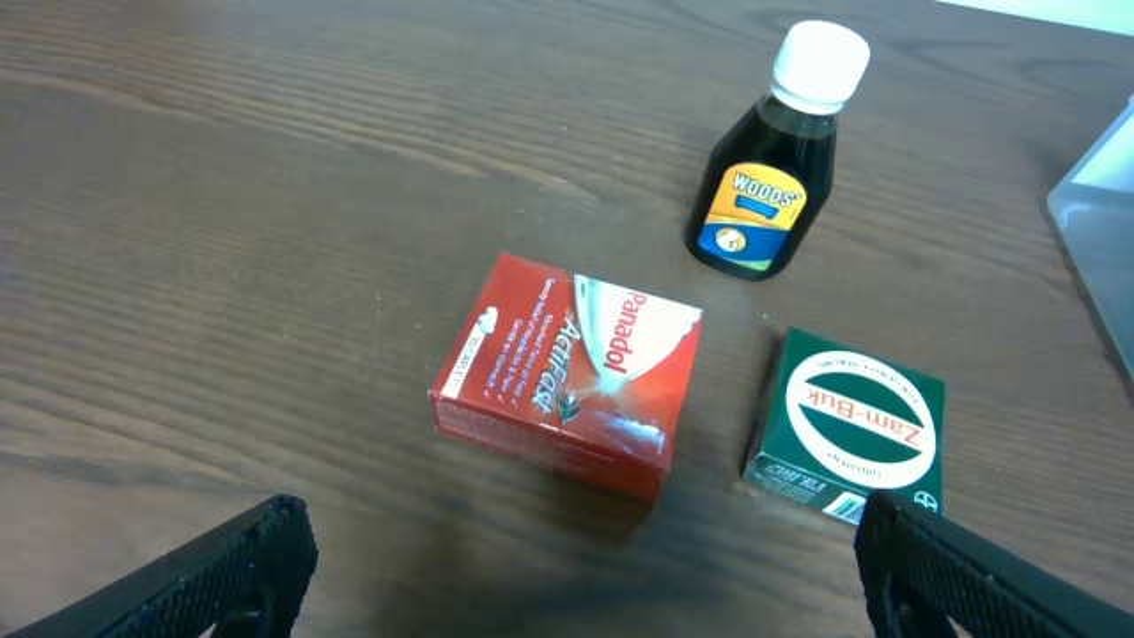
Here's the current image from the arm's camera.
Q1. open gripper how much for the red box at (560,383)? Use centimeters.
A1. The red box at (560,383): about 8.2 centimeters.

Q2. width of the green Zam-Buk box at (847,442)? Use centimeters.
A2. That'd be about 6.5 centimeters.

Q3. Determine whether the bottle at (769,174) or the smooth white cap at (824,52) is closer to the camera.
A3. The smooth white cap is nearer.

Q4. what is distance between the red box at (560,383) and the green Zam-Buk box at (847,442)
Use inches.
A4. 4.2 inches or so.

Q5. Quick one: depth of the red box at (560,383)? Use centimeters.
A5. 20.4 centimeters, roughly.

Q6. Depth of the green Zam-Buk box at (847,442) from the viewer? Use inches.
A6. Close to 8.1 inches.

